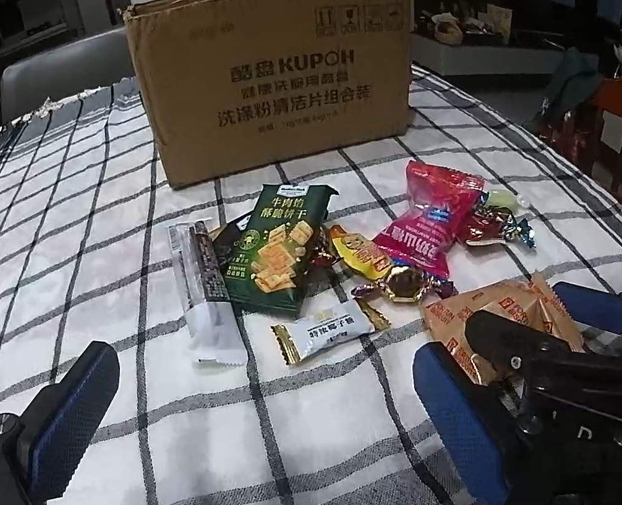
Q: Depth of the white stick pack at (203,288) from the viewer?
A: Depth: 8.0 in.
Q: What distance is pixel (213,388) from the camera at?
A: That's 7.0 in.
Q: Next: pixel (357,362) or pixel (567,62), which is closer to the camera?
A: Looks like pixel (357,362).
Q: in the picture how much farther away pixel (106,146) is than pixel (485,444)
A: My estimate is 12.6 in.
